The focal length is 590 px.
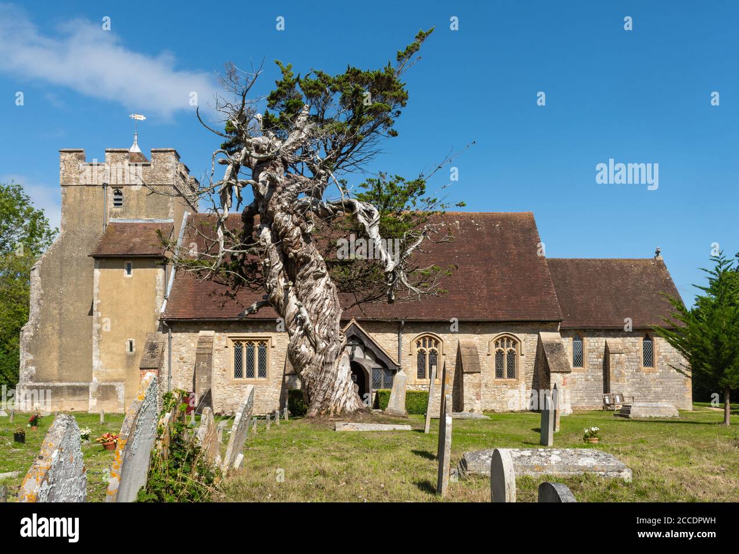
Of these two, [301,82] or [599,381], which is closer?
[301,82]

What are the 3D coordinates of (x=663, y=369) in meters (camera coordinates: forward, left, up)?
(27.14, -13.53, -4.26)

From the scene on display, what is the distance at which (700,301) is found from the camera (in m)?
19.0

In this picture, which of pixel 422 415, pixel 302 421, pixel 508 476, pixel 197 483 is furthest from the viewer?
pixel 422 415

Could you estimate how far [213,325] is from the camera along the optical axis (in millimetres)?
25140

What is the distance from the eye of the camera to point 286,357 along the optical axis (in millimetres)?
24913

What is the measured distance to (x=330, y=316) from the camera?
1664cm

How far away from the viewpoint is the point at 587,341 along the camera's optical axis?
1071 inches

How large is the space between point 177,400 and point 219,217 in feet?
29.3

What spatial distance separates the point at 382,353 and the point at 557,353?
289 inches

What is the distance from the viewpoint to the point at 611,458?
954 cm

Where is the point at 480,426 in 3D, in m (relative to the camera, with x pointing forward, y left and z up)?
(17.70, -3.33, -4.48)

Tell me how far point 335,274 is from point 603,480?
11692 millimetres

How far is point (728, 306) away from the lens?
1856 centimetres

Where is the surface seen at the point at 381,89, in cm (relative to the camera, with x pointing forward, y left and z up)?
(1681, -33, 536)

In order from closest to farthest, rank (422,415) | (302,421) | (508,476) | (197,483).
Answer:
1. (508,476)
2. (197,483)
3. (302,421)
4. (422,415)

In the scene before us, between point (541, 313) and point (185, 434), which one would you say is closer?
point (185, 434)

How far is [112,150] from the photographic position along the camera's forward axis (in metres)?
27.3

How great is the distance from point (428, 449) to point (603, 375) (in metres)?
17.8

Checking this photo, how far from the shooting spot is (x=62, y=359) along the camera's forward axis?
25842 millimetres

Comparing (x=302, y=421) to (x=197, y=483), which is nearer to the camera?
(x=197, y=483)

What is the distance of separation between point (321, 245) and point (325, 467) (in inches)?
679

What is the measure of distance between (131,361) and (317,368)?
12.1m
